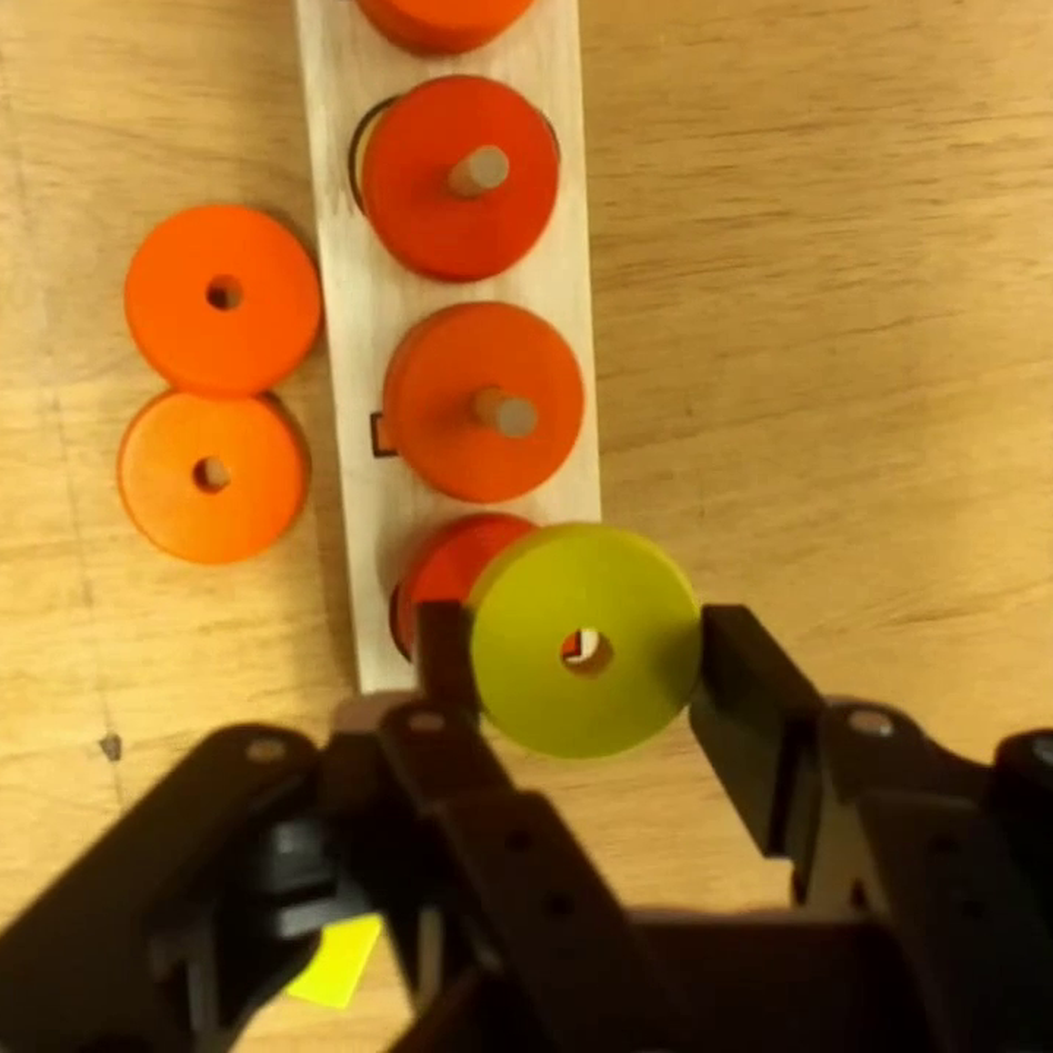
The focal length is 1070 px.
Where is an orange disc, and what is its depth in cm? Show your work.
Pixel: (221, 275)
Edge pixels: (126, 302), (321, 302)
Apparent size = 321 - 126 = 195 px
Physical size ≈ 3.6 cm
Depth = focal length · physical size / apparent size = 1070 · 3.6 / 195 = 19.8 cm
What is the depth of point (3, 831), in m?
0.232
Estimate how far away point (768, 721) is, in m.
0.137
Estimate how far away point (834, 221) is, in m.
0.233
